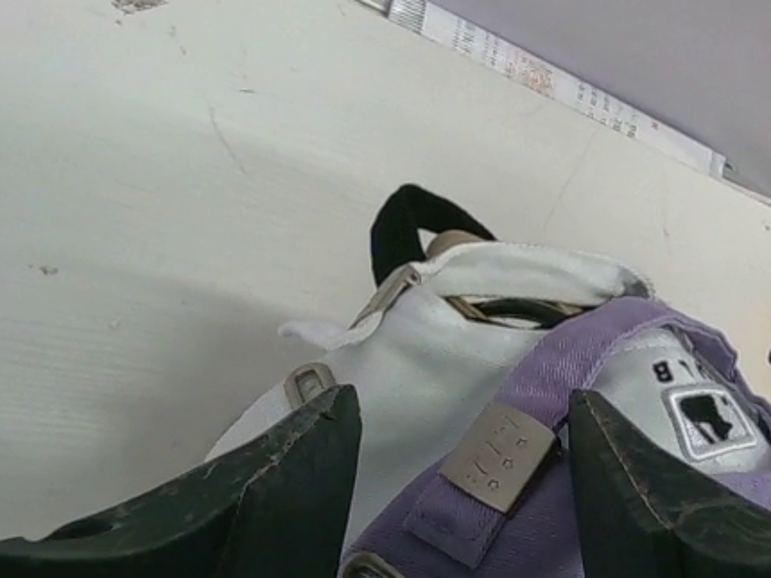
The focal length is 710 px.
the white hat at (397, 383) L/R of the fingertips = left
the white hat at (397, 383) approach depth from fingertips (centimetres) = 1.6
